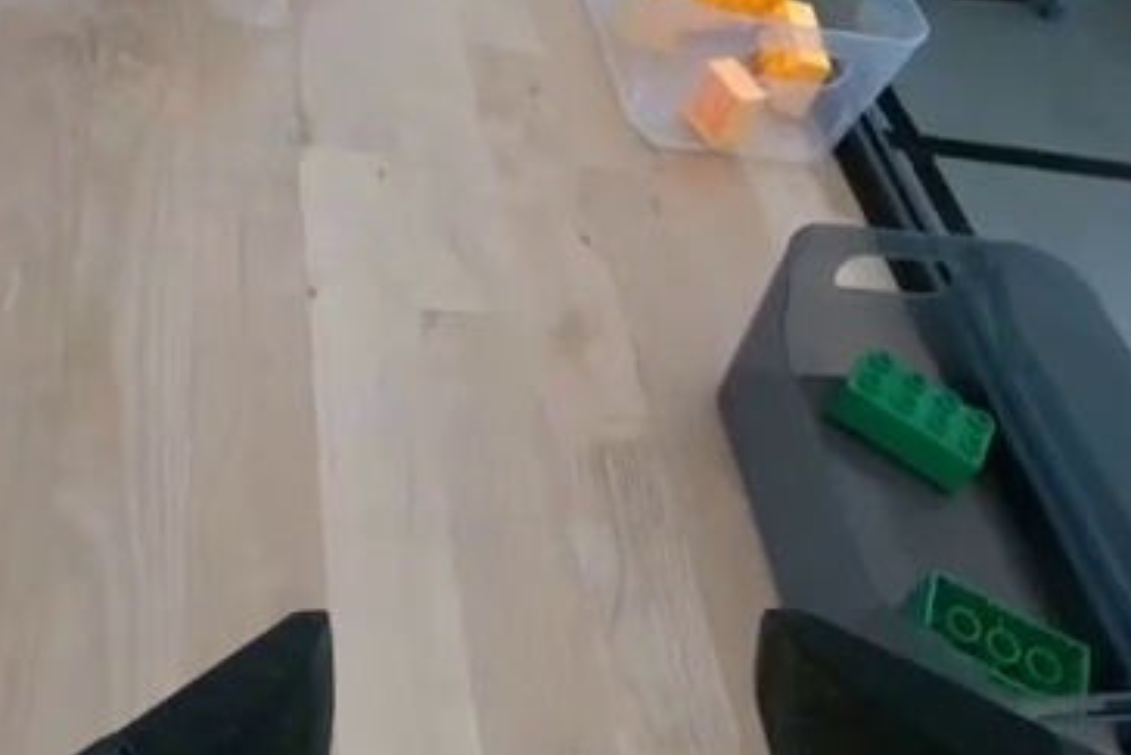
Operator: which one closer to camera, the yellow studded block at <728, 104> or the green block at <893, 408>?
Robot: green block
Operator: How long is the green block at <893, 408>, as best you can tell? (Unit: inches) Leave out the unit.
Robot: 2.5
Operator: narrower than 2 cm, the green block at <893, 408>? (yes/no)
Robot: No.
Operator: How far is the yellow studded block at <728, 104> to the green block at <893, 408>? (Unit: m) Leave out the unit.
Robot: 0.189
